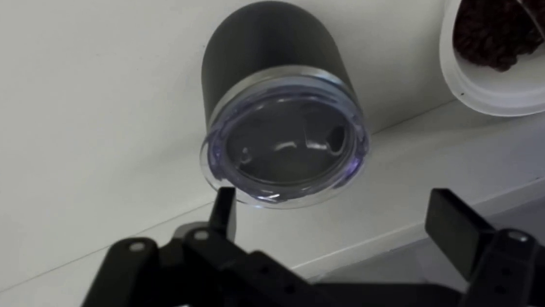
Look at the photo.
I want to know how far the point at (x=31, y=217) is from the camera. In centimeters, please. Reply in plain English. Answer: From the lens, the point at (x=31, y=217) is about 34.7 cm away.
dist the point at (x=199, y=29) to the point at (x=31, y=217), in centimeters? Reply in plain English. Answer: Measured point to point, the point at (x=199, y=29) and the point at (x=31, y=217) are 25.9 cm apart.
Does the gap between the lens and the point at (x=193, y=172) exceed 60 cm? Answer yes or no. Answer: no
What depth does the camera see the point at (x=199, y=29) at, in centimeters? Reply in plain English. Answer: In camera coordinates, the point at (x=199, y=29) has a depth of 25.0 cm.
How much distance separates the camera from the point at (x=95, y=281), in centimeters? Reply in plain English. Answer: The distance between the lens and the point at (x=95, y=281) is 9.2 cm.
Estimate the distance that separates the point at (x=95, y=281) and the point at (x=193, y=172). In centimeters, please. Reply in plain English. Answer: The distance of the point at (x=95, y=281) from the point at (x=193, y=172) is about 24.2 cm.
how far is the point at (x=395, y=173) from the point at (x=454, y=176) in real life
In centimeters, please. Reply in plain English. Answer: The point at (x=395, y=173) lies at a distance from the point at (x=454, y=176) of about 4.5 cm.
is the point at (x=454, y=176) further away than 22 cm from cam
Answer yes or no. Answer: yes
